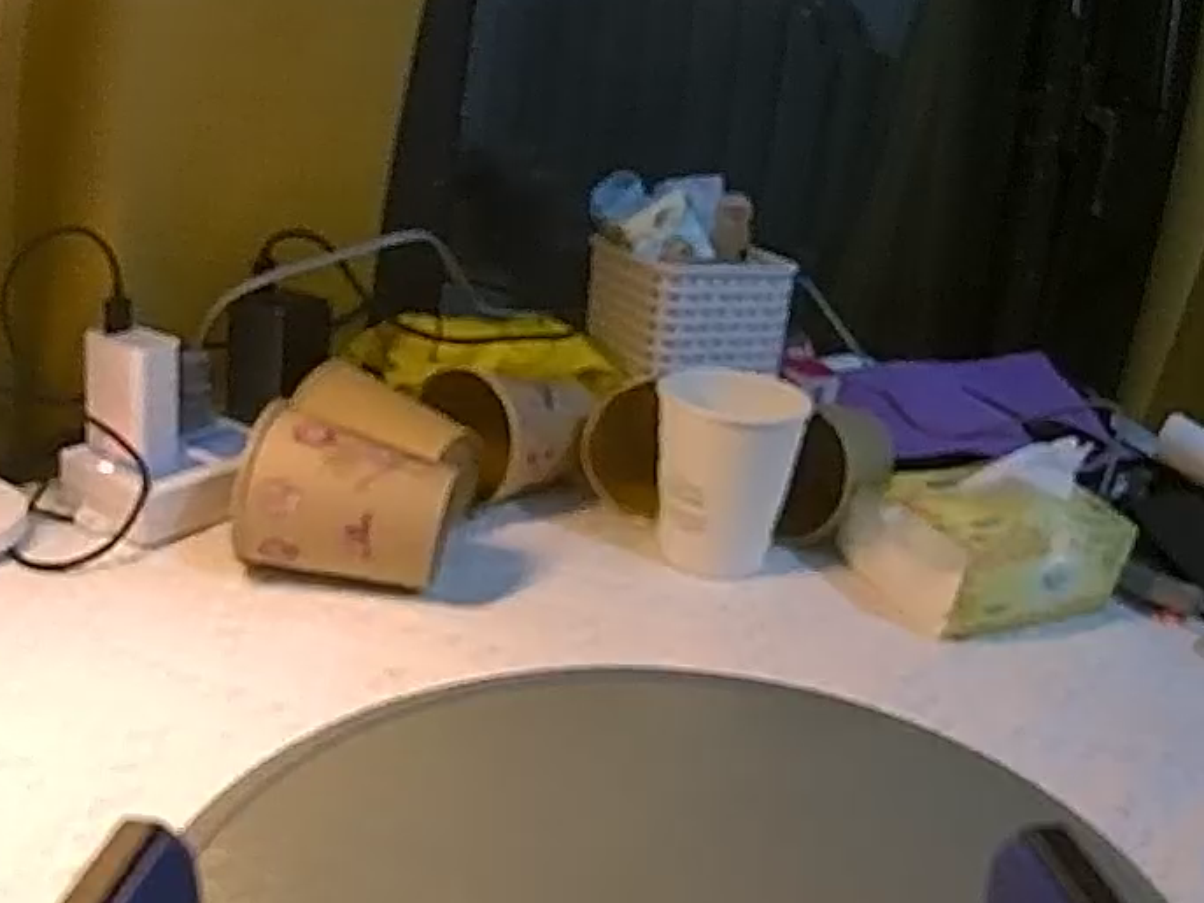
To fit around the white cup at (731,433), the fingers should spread 6.2 cm.
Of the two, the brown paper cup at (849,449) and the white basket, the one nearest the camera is the brown paper cup.
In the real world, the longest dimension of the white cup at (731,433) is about 10.2 cm.
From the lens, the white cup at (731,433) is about 48.0 cm away.
